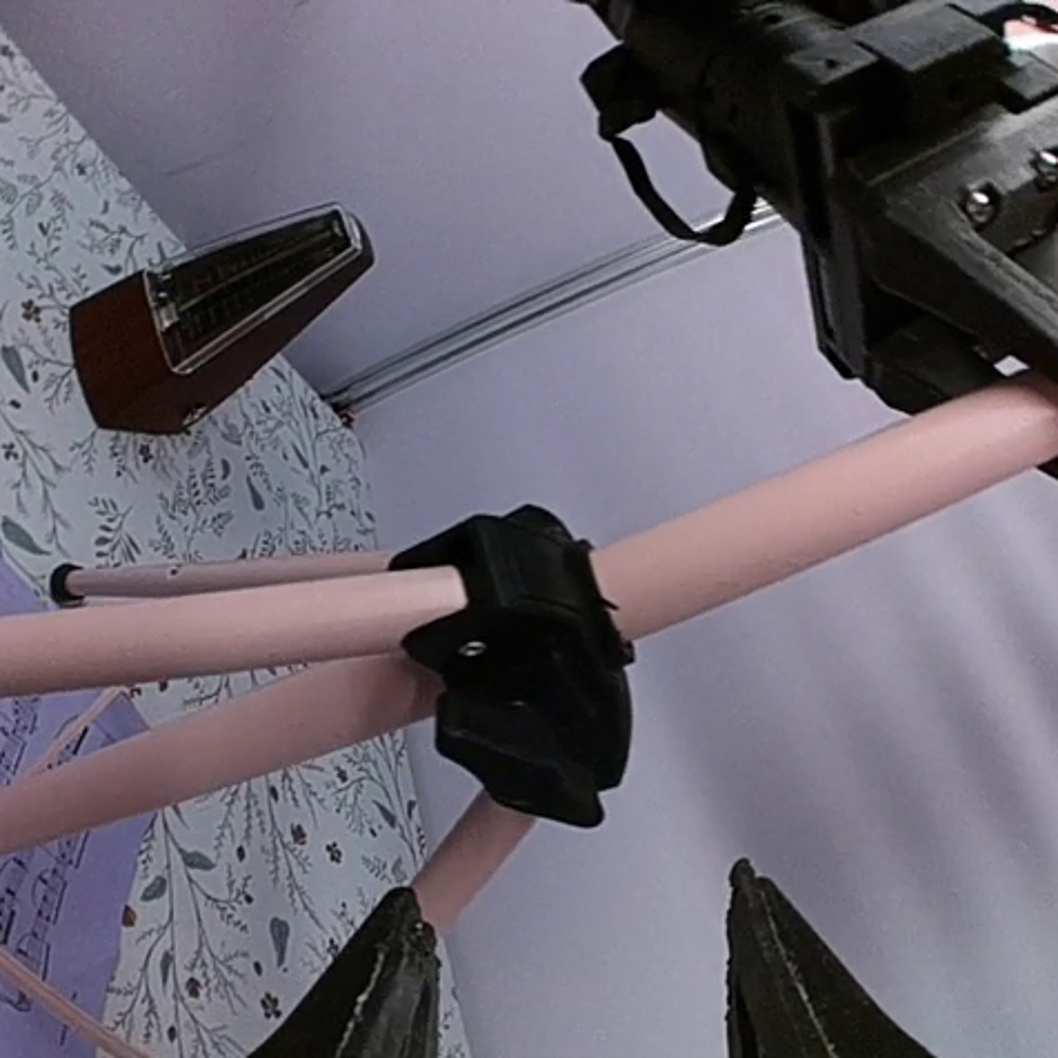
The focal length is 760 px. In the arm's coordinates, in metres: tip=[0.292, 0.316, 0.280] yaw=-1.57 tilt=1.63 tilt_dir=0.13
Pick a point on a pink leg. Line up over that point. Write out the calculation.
Pink leg: pixel (352, 616)
Spot straight below the gripper: left of the image
Gap right in the image ≈ -0.044 m, after correcting for the viewing angle (in raw pixels, the point is right of the landing spot)
Gap up in the image ≈ 0.030 m
Image right, in the arm's axes = (cos(yaw), sin(yaw)) = (cos(-1.57), sin(-1.57)) = (0.001, -1.000)
Image up, in the arm's axes = (-sin(yaw), cos(yaw)) = (1.000, 0.001)
Move = gap right × image right + gap up × image up = -0.044 × (0.001, -1.000) + 0.030 × (1.000, 0.001) = (0.030, 0.044) m
Goal = tip + move = (0.292, 0.316) + (0.030, 0.044) = (0.322, 0.360) m
Length of the move = √(0.030² + 0.044²) = 0.053 m
Lined up already (within 0.02 m)? 0.053 ≥ 0.02, so no
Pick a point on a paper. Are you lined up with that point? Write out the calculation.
Paper: pixel (50, 901)
Spot straight below the gripper: left of the image
Gap right in the image ≈ 0.037 m
Gap up in the image ≈ 0.118 m
Image right, in the arm's axes = (cos(yaw), sin(yaw)) = (cos(-1.57), sin(-1.57)) = (0.001, -1.000)
Image up, in the arm's axes = (-sin(yaw), cos(yaw)) = (1.000, 0.001)
Move = gap right × image right + gap up × image up = 0.037 × (0.001, -1.000) + 0.118 × (1.000, 0.001) = (0.118, -0.037) m
Goal = tip + move = (0.292, 0.316) + (0.118, -0.037) = (0.410, 0.279) m
Length of the move = √(0.118² + (-0.037)²) = 0.124 m
Lined up (within 0.02 m)? 0.124 ≥ 0.02, so no
